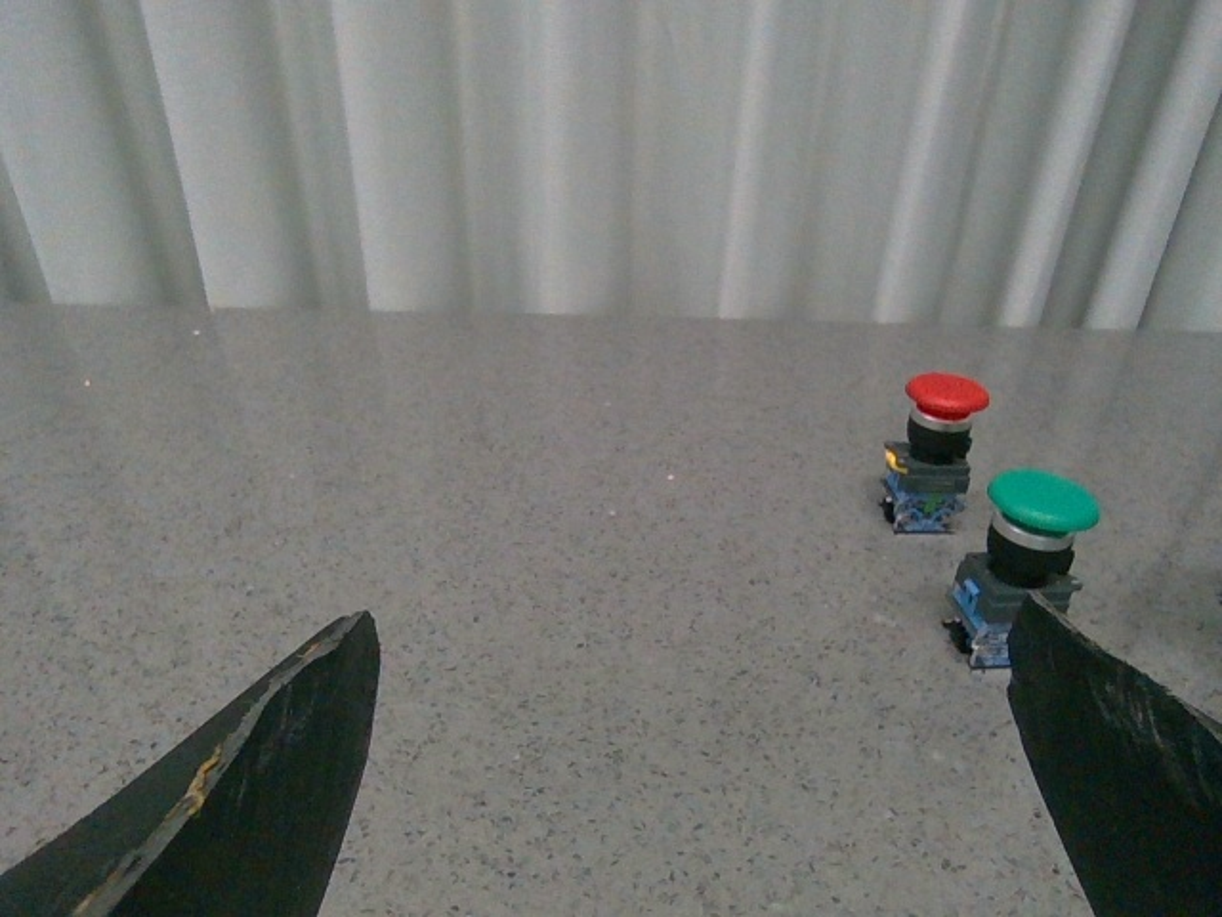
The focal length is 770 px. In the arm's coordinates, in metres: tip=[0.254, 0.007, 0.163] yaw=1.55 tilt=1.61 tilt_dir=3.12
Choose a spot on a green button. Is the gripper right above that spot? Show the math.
Green button: at (1039, 509)
Spot straight below the gripper: below the image
Gap right in the image ≈ 0.150 m
Gap up in the image ≈ 0.157 m
Image right, in the arm's axes = (cos(yaw), sin(yaw)) = (cos(1.55), sin(1.55)) = (0.021, 1.000)
Image up, in the arm's axes = (-sin(yaw), cos(yaw)) = (-1.000, 0.021)
Move = gap right × image right + gap up × image up = 0.150 × (0.021, 1.000) + 0.157 × (-1.000, 0.021) = (-0.154, 0.153) m
New position = tip + move = (0.254, 0.007) + (-0.154, 0.153) = (0.100, 0.160) m
Length of the move = √((-0.154)² + 0.153²) = 0.217 m
Lined up (within 0.02 m)? 0.217 ≥ 0.02, so no
